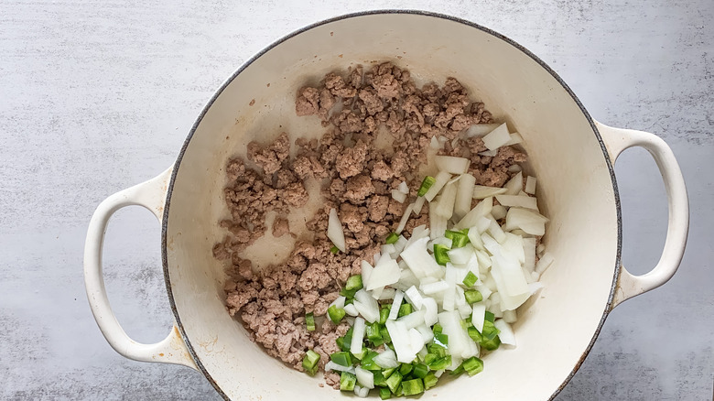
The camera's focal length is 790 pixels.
Q: Check which of the white onion piece at (464, 196) and the pot handle at (97, 281) is farther from the camera.
Options: the white onion piece | the pot handle
A: the white onion piece
Q: Is distance camera to the spot at (150, 49) smaller than 110 cm?
Options: No | Yes
A: Yes
Q: Give the depth of the spot at (450, 94) relative to the camera.
Options: 251 cm | 115 cm | 53 cm
A: 53 cm
Q: Let me know the depth of the spot at (223, 243).
Options: 114 cm | 53 cm
A: 53 cm
Q: What is the Euclidean distance between the pot handle at (97, 281) and the white onion piece at (464, 196)?
Options: 24 cm | 105 cm | 50 cm | 12 cm
A: 24 cm
